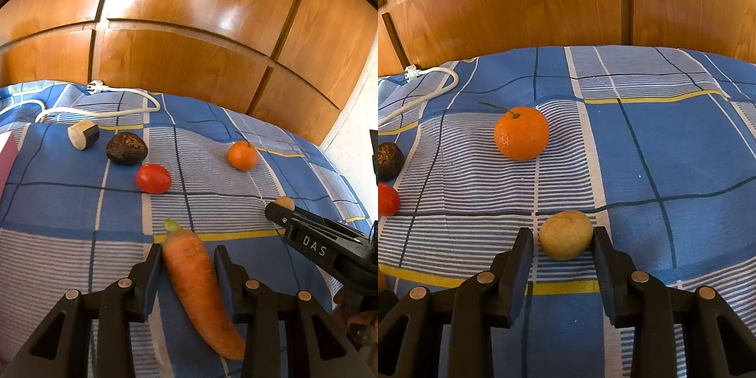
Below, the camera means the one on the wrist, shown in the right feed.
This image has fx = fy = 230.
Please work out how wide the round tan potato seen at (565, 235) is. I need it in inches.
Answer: 1.1 inches
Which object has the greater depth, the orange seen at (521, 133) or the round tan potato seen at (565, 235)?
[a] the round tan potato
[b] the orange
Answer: b
